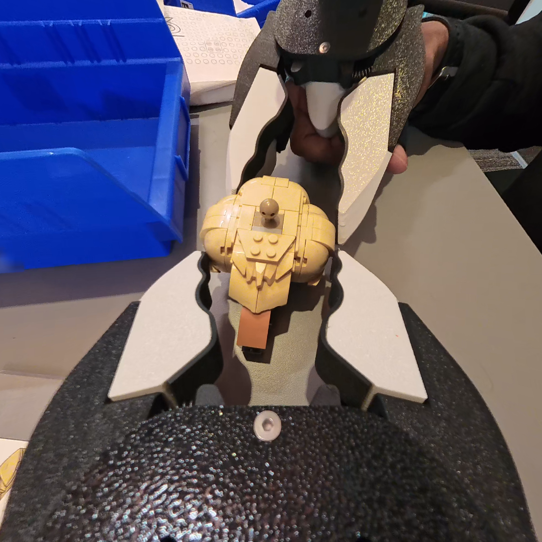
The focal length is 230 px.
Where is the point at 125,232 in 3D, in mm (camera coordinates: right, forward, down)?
(-92, 144, -25)

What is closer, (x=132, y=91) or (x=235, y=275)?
(x=235, y=275)

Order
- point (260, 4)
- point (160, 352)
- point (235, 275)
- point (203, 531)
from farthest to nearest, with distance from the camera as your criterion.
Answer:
point (260, 4) > point (235, 275) > point (160, 352) > point (203, 531)

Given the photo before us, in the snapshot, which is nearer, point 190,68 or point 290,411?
point 290,411

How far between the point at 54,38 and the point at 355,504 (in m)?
0.355

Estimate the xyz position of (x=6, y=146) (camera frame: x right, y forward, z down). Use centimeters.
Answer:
(-27.1, 23.3, -12.7)

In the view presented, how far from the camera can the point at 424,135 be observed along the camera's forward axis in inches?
10.41

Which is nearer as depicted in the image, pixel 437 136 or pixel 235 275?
pixel 235 275

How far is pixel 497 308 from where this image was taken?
0.171m

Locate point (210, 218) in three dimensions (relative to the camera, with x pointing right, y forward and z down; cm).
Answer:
(-3.4, 12.9, -3.0)

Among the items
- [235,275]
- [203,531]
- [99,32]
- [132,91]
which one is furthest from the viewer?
[132,91]

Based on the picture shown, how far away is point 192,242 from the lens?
0.192m

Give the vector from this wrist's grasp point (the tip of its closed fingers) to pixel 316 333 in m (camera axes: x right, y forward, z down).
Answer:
(0.033, 0.018, 0.055)

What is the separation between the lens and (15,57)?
8.09 inches

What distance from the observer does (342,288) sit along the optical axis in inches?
3.72

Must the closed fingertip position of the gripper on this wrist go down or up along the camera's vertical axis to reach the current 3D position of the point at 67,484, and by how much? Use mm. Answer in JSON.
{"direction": "down", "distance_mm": 52}

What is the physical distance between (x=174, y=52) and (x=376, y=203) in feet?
0.791

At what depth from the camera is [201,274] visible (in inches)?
4.08

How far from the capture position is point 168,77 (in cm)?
20.8

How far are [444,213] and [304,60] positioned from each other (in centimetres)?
17.6

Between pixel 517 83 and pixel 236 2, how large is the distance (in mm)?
627

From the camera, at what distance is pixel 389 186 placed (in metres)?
0.226

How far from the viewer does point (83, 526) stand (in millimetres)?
37

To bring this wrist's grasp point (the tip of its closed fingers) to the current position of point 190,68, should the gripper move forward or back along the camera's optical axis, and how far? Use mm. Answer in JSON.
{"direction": "forward", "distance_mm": 106}

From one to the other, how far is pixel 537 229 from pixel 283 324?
0.253 m

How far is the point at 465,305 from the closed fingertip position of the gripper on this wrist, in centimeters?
15.5

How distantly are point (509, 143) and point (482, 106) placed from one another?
8.8 cm
